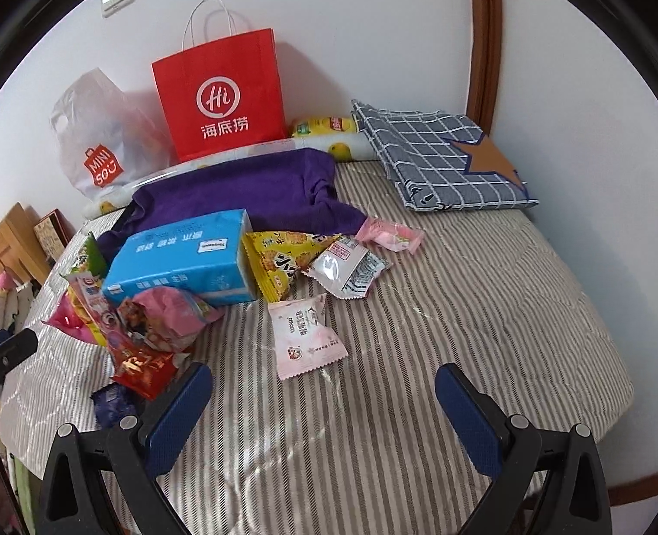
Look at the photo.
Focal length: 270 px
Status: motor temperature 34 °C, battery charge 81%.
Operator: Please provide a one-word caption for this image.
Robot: Snacks
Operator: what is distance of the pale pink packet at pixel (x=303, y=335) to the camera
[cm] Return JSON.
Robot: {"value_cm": 19.5}
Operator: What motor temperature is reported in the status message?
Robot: 34 °C
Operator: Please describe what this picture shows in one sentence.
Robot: Two dark gripper jaws are seen in front of a striped, padded surface holding assorted snack packets, a blue box, a purple cloth, a folded checked fabric item with a star, and a red paper bag beside a white plastic bag.
